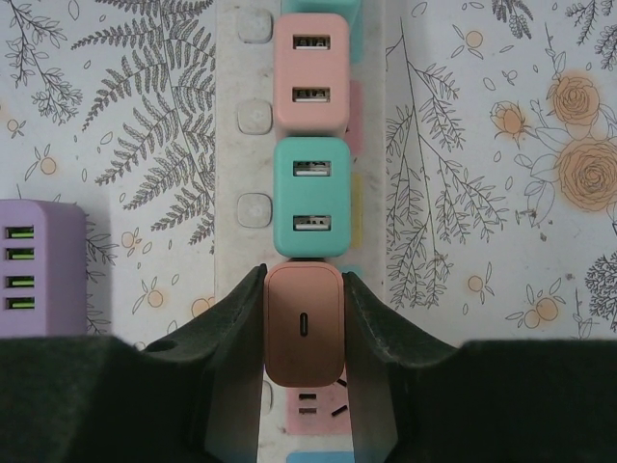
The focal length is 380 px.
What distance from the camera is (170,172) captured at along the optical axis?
19.8cm

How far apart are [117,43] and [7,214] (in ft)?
0.34

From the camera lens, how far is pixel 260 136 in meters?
0.17

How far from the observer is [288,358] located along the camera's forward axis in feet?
0.40

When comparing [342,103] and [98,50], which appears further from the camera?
[98,50]

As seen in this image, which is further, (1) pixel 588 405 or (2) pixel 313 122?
(2) pixel 313 122

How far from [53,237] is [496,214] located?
8.65 inches

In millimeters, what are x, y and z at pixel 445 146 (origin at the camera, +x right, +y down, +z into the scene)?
(73, -45, 203)

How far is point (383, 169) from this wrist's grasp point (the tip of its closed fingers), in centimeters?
6.2

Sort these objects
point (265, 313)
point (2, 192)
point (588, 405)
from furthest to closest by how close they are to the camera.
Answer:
point (2, 192), point (265, 313), point (588, 405)

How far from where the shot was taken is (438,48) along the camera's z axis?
0.669 feet

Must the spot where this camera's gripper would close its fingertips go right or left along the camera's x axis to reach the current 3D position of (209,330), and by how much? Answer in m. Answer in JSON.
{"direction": "left", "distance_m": 0.021}

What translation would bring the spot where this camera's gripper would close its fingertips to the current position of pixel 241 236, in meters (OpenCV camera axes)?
(-0.029, -0.016, 0.019)

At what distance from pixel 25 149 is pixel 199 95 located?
94 millimetres

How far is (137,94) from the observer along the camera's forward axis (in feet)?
0.65

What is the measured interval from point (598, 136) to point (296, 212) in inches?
7.41

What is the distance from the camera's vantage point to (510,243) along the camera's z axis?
0.20m

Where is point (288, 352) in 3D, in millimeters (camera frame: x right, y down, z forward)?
(-7, 40, 123)

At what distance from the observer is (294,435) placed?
0.16 metres

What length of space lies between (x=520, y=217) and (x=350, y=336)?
0.16m

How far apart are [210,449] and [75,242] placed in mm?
160

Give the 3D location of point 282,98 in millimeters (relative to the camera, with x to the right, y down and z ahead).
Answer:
(-9, -43, 124)

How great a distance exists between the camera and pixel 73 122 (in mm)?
197

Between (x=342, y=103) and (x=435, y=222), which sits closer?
(x=342, y=103)

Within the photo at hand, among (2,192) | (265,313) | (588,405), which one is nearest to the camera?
(588,405)

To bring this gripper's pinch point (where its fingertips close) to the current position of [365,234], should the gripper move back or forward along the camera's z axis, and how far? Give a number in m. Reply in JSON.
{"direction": "forward", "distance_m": 0.020}

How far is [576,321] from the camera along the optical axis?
20.4 cm
